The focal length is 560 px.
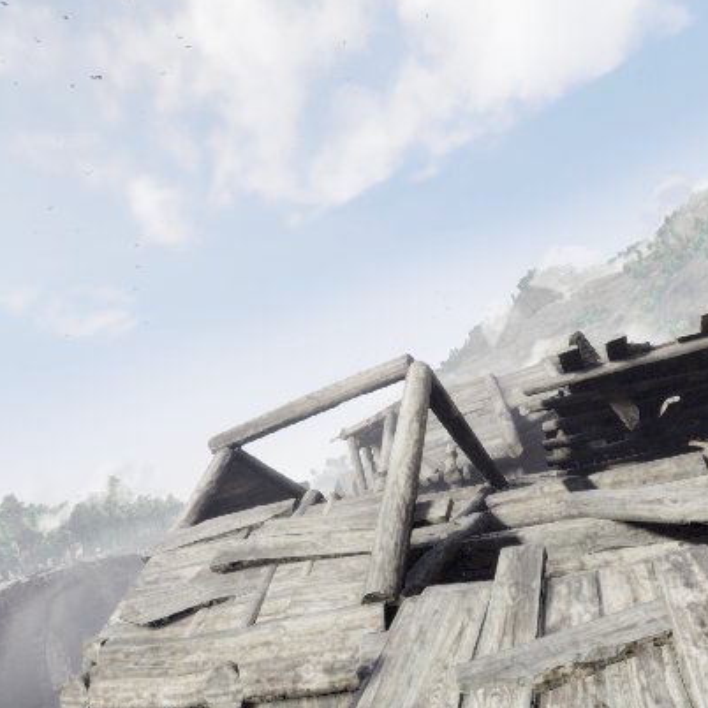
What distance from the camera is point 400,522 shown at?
6.94 metres

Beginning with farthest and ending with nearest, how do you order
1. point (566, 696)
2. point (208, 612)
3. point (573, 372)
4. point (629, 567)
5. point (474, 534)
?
point (573, 372)
point (474, 534)
point (208, 612)
point (629, 567)
point (566, 696)

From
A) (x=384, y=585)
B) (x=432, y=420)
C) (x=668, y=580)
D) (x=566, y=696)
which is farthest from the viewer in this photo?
(x=432, y=420)

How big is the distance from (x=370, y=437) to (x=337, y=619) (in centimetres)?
2169

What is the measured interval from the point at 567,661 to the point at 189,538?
694cm

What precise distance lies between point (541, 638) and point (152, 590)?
6.34 metres

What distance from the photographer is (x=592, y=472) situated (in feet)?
40.0

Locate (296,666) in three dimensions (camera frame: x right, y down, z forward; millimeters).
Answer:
(-645, 3585, 6241)

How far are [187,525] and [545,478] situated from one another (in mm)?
7489

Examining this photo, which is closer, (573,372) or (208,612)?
(208,612)

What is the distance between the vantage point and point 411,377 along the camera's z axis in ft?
32.7

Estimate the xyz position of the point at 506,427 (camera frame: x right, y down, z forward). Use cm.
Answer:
(529, 261, 1904)

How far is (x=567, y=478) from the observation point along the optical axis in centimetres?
1155

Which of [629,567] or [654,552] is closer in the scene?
[629,567]

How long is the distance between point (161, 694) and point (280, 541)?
7.58 ft

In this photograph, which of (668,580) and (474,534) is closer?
(668,580)

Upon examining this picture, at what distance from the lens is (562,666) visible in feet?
12.6

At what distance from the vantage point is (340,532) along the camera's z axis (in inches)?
301

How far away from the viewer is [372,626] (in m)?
5.97

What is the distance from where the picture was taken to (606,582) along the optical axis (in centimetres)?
494

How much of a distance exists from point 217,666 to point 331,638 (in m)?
1.58

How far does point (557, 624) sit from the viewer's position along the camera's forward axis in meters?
4.55

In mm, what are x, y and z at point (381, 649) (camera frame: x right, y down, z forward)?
(268, 2872, 5257)
